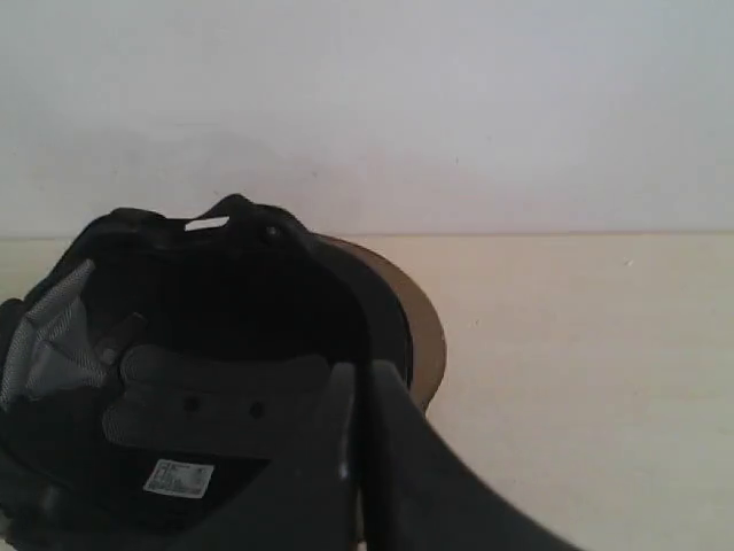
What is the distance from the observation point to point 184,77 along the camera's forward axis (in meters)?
0.437

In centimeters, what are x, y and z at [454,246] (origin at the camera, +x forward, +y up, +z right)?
(54.2, 0.5, 8.6)

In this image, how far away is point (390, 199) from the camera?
537mm

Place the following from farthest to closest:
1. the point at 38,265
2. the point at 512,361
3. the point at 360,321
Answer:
the point at 38,265 → the point at 512,361 → the point at 360,321

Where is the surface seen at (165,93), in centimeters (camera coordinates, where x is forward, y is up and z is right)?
(45.2, 12.5, -15.9)

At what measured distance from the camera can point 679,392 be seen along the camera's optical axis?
16.90 inches

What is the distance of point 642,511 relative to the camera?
38.4cm

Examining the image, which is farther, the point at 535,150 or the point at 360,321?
the point at 535,150

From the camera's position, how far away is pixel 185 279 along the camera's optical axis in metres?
0.420

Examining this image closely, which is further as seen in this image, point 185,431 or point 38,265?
point 38,265

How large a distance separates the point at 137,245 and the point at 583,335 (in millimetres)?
351

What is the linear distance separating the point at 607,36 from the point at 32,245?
1.925 feet

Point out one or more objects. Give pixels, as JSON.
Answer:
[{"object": "brown visor", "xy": [427, 332]}]

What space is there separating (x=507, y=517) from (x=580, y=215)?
19.89 inches

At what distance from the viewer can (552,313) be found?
19.03 inches

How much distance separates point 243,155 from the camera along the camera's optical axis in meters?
0.505

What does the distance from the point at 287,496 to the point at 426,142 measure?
422 millimetres

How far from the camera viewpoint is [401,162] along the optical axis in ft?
1.617
